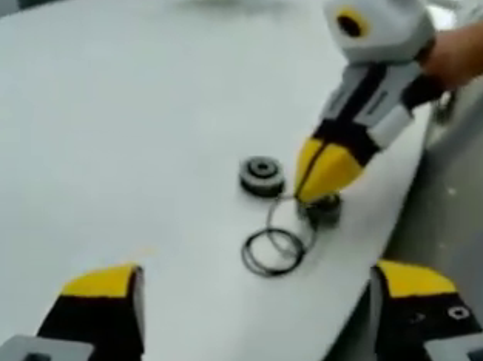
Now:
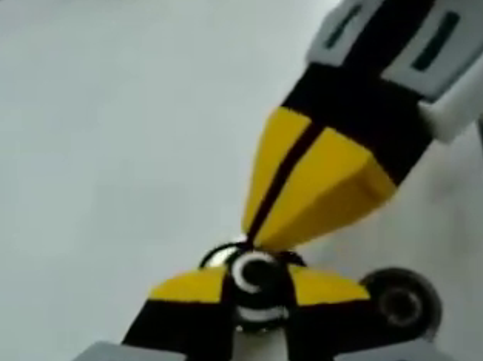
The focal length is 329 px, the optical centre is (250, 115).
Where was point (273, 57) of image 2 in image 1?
[306, 85]
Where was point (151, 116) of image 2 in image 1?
[225, 102]
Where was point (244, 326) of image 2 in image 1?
[254, 187]
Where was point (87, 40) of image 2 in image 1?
[182, 49]
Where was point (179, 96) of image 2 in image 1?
[243, 95]
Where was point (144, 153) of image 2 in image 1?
[219, 118]
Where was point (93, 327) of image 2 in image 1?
[179, 182]
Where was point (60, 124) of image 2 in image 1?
[168, 95]
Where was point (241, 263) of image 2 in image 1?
[260, 160]
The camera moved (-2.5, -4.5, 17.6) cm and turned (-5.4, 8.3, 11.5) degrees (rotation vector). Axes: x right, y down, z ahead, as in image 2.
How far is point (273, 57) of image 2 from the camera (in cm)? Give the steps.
In image 1: (306, 85)
Lens distortion: small
Without the rotation = (306, 85) rotated by (5.4, -8.3, -11.5) degrees = (248, 48)
Disparity in x = 248 − 273 = -25 px
Pixels from centre = 248 − 250 = -2 px
Depth = (focal length × move right − pixels from centre × move ahead) ÷ disparity = (329 × (-2.5) − (-2) × 17.6) ÷ (-25) = (-822.5 − (-35.2)) ÷ (-25) = -787.3 ÷ (-25) = 31.5 cm
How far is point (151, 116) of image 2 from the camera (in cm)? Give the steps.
In image 1: (225, 102)
Lens distortion: small
Without the rotation = (225, 102) rotated by (5.4, -8.3, -11.5) degrees = (171, 81)
Disparity in y = 81 − 116 = -35 px
Pixels from centre = 81 − 115 = -34 px
Depth = (focal length × move down − pixels from centre × move ahead) ÷ disparity = (329 × (-4.5) − (-34) × 17.6) ÷ (-35) = (-1480.5 − (-598.4)) ÷ (-35) = -882.1 ÷ (-35) = 25.2 cm
